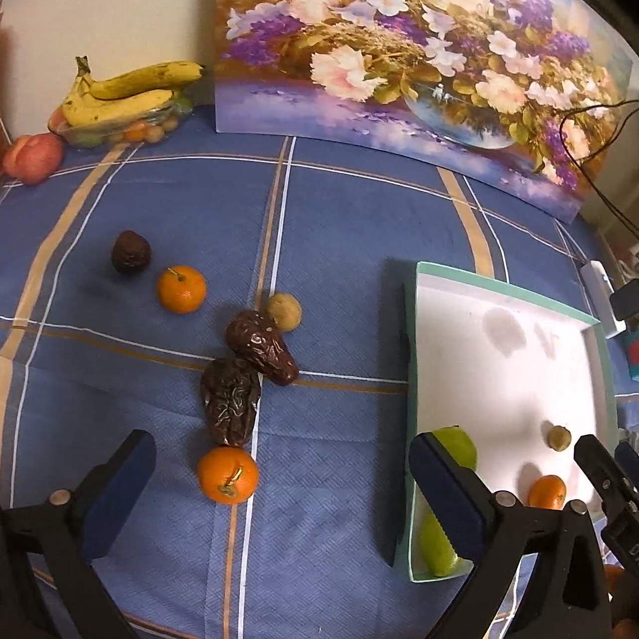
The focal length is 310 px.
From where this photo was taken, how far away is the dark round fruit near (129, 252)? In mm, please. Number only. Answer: 213
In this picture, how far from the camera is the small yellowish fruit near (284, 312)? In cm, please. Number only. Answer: 20.4
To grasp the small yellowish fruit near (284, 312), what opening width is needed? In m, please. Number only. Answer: 0.021
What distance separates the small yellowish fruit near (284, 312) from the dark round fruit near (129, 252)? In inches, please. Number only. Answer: 5.2
